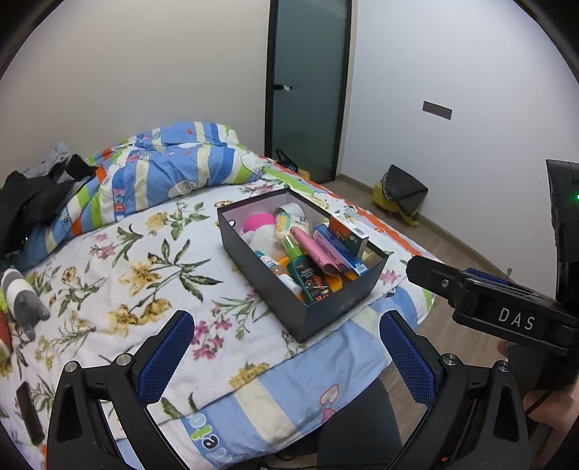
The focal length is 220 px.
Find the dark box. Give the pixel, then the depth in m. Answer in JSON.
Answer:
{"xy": [278, 289], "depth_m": 0.342}

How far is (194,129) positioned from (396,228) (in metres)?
1.586

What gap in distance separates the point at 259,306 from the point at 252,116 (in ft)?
4.685

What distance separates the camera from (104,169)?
0.650 m

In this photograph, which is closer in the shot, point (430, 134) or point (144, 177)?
point (144, 177)

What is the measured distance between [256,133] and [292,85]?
0.491 m

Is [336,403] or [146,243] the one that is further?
[146,243]

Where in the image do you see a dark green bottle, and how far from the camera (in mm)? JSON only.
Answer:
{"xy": [307, 274], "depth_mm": 367}

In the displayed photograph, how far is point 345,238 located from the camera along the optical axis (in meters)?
0.403

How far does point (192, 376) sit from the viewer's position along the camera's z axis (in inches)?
11.58

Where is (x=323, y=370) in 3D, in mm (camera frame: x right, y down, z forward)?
(57, 198, 317)

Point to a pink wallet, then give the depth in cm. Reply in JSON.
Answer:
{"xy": [312, 249], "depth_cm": 36.0}

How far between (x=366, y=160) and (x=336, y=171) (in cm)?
36.1

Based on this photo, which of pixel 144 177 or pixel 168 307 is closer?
pixel 168 307

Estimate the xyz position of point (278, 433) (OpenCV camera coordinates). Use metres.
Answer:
(-0.014, 0.270, 0.240)

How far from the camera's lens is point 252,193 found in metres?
0.784

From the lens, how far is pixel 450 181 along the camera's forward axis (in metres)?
1.359

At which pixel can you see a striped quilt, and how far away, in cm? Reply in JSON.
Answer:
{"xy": [163, 174], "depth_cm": 66.5}

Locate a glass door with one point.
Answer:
(307, 90)

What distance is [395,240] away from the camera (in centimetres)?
62.3

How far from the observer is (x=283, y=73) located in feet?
4.203

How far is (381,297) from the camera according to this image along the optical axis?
43.9 centimetres

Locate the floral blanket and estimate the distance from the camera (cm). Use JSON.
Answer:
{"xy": [144, 274], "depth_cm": 45.8}
